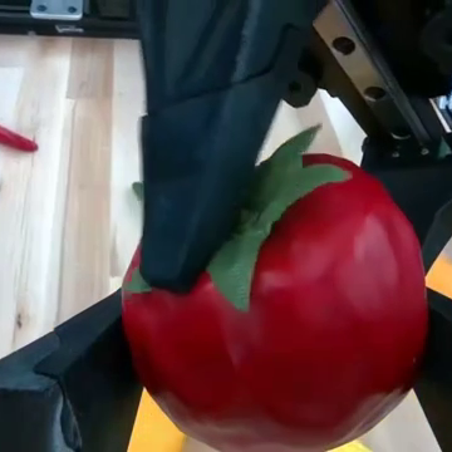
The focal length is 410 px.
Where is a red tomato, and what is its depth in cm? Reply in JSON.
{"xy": [278, 376], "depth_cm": 6.6}
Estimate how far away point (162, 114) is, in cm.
7.9
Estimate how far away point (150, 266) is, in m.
0.07
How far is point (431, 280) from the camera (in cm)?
27.4
